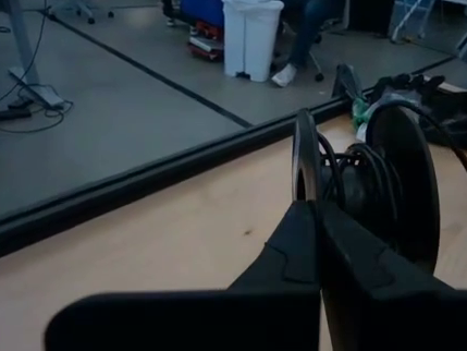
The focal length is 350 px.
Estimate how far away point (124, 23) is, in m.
3.903
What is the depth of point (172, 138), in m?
1.888
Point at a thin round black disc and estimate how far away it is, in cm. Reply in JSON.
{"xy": [410, 164], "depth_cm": 13.3}
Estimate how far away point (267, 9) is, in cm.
251.4
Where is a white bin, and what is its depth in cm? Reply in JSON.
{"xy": [252, 19], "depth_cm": 258.5}
